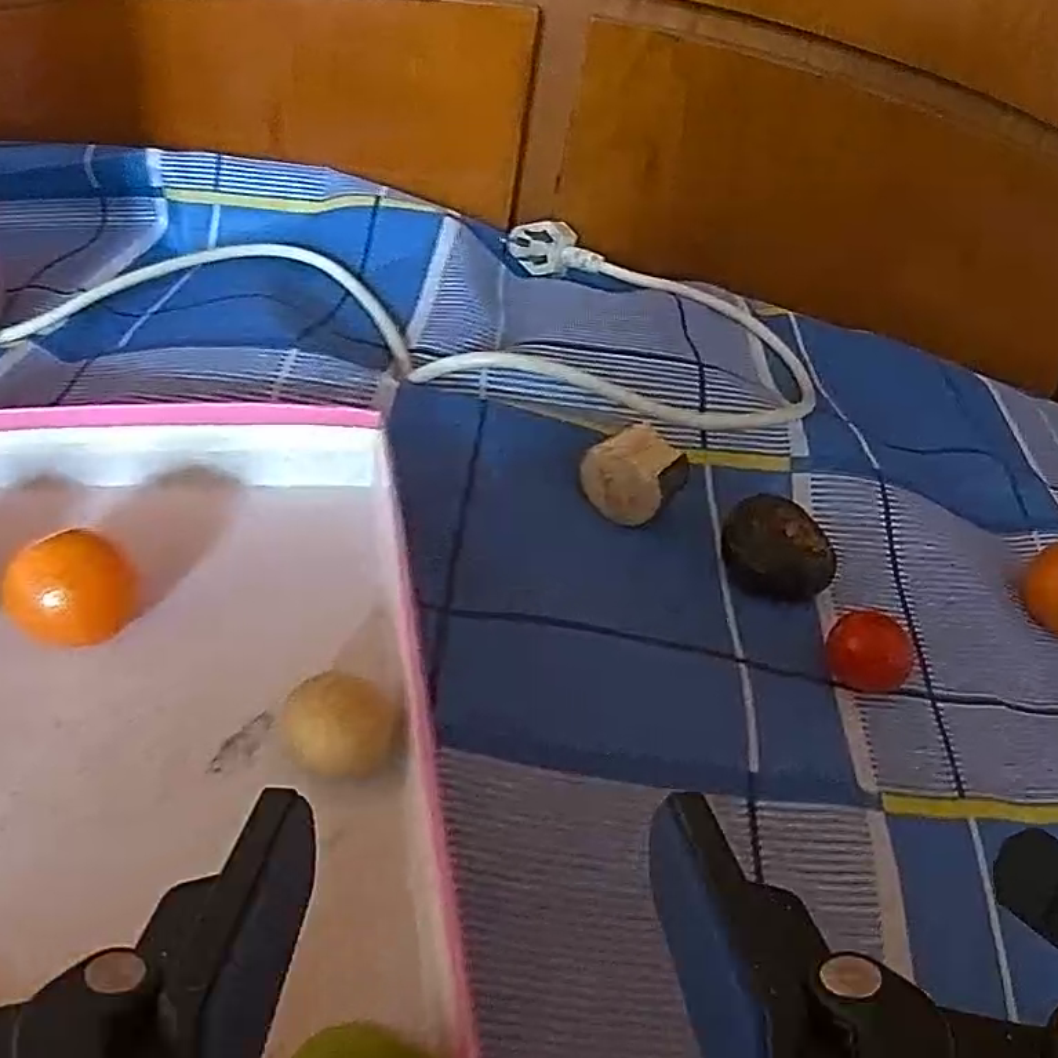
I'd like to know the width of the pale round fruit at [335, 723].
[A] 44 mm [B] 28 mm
B
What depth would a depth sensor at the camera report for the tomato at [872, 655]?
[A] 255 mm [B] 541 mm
A
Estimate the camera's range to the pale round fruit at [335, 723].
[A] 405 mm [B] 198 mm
B
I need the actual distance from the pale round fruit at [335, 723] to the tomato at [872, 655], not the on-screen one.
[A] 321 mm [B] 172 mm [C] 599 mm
B
